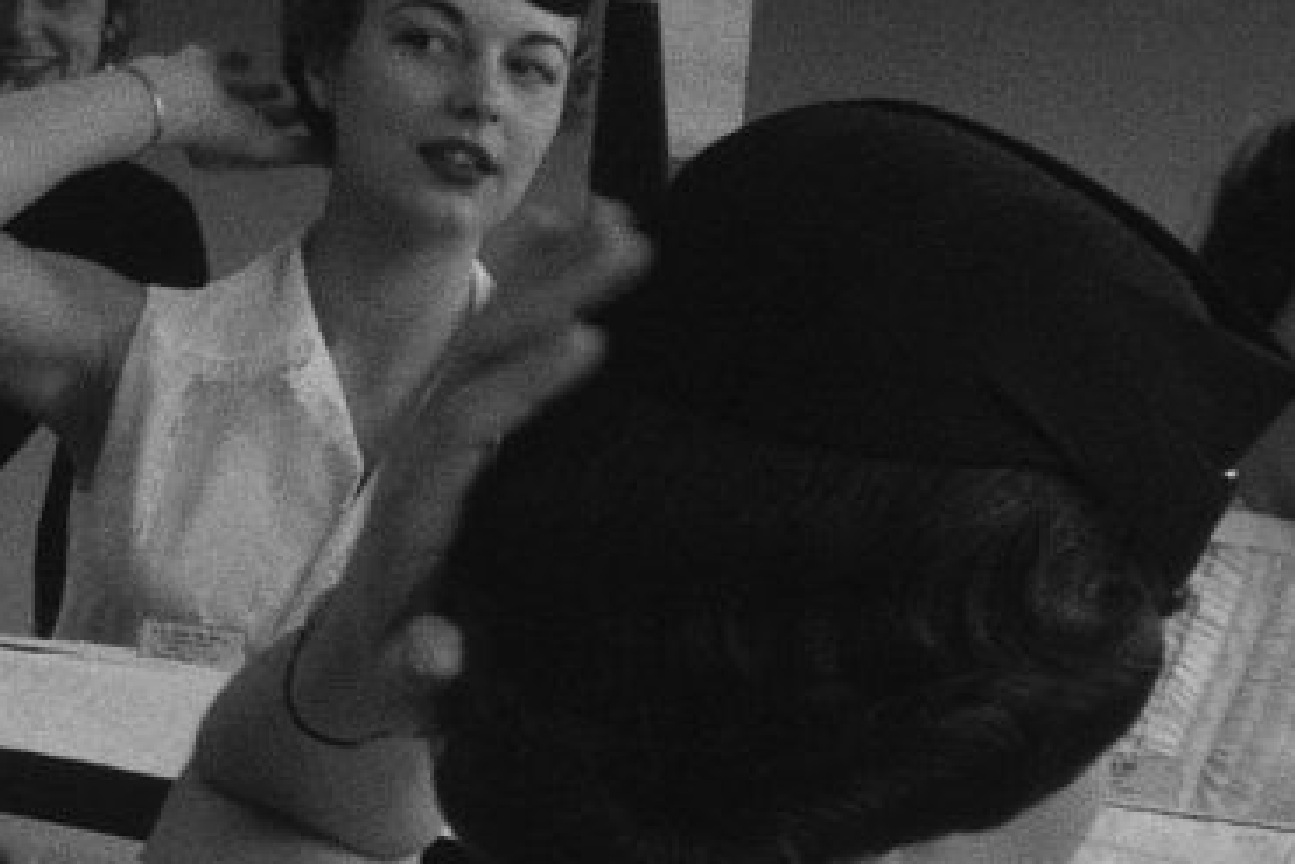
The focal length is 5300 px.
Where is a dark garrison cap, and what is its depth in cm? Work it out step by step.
Pixel: (946, 313)
Endpoints: (652, 225), (1275, 414)
Apparent span = √((1275 − 652)² + (414 − 225)²) = 651 px
Actual span ≈ 21.5 cm
Depth = focal length × actual span / apparent span = 5300 × 21.5 / 651 = 175.0 cm
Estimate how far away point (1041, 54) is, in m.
2.42
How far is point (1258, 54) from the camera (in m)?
2.37
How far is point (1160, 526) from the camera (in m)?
1.76
